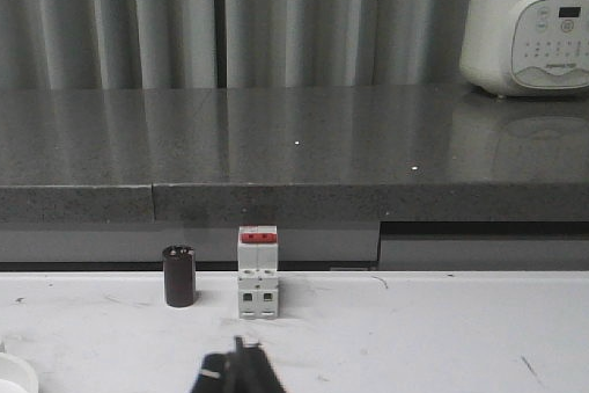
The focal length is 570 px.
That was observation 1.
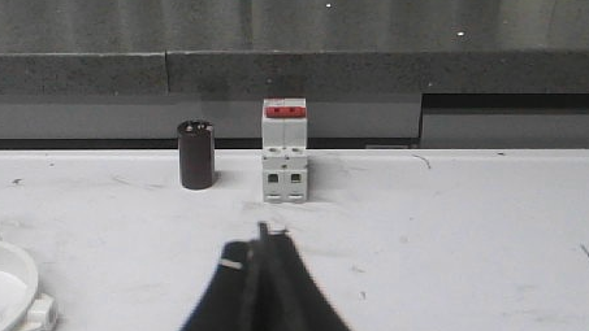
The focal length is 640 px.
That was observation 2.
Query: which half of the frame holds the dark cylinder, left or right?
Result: left
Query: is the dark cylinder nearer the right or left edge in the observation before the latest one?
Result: left
